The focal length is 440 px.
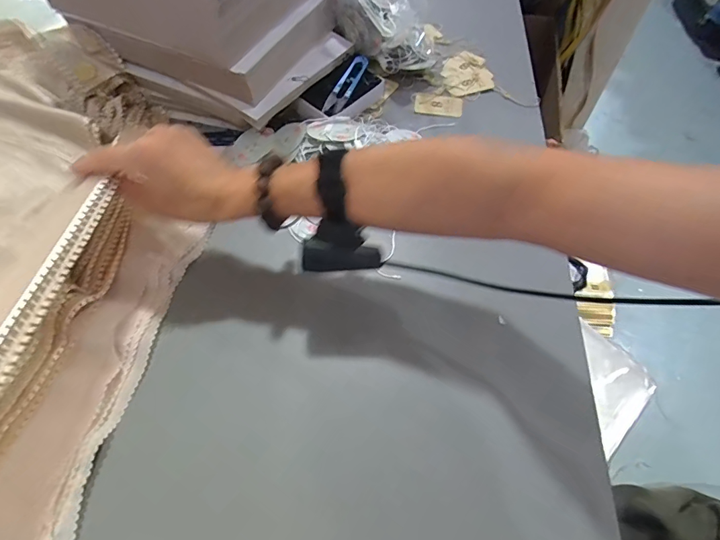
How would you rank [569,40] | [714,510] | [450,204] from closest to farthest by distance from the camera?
[450,204] → [714,510] → [569,40]

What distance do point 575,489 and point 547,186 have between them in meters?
0.248

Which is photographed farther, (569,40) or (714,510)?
(569,40)

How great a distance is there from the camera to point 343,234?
1.202 ft

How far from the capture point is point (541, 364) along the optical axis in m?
0.409

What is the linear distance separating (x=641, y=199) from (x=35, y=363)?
47.4cm

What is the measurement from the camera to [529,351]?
415 millimetres

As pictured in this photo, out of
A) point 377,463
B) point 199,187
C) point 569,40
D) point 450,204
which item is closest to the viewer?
point 450,204

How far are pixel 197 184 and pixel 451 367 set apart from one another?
0.278m

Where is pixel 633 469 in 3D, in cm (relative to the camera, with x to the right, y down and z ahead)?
(63.7, 46.3, 101.5)

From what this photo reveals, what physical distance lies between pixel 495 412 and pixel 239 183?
0.297 metres

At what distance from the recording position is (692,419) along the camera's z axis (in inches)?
40.78

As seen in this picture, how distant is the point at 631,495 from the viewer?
1.445 ft

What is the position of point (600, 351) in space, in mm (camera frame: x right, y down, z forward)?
(617, 209, 1117)

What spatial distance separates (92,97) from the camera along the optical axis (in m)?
0.569

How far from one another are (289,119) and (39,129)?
0.289 metres

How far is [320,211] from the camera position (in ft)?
1.183

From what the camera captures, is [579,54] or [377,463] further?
[579,54]

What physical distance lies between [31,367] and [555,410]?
0.459 meters

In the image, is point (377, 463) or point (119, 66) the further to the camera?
point (119, 66)

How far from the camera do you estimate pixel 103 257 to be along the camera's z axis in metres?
0.437

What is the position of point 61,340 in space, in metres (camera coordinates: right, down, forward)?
(-0.265, 0.063, 0.387)

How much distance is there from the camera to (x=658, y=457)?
3.327ft
